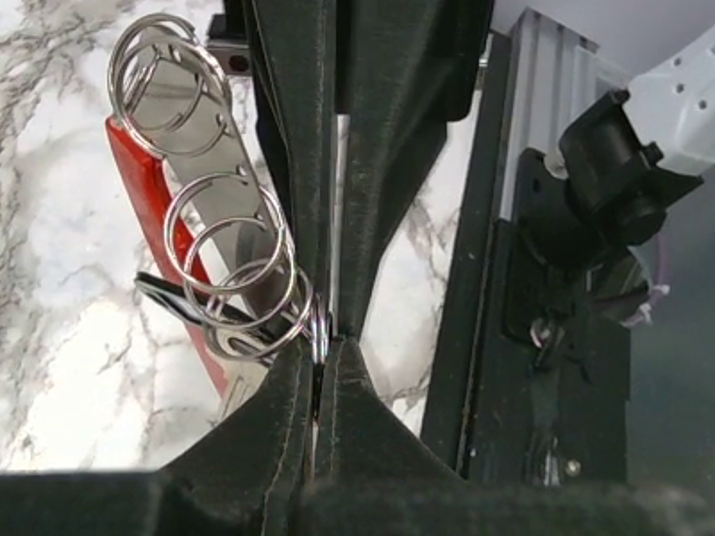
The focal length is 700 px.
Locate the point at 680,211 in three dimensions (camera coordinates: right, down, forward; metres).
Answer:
(0.313, -0.055, 0.677)

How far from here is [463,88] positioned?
194 mm

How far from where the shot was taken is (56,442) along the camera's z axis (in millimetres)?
365

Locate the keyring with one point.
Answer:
(217, 211)

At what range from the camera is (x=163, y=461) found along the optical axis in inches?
15.02

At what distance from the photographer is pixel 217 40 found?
194 millimetres

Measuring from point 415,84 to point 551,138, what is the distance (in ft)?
1.79

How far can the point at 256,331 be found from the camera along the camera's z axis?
0.15m

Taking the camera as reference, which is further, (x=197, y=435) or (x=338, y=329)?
(x=197, y=435)

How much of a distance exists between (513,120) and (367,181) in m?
0.54

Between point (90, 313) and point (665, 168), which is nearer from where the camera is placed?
point (90, 313)

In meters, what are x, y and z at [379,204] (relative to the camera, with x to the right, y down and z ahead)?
(0.005, -0.013, 0.146)

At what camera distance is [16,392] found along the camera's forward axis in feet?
1.22

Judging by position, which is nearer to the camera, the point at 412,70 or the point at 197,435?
the point at 412,70

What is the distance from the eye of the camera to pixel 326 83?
0.464 feet

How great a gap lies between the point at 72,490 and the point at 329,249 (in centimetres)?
11.4

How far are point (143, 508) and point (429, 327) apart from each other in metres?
0.47

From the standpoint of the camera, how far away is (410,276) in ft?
1.69
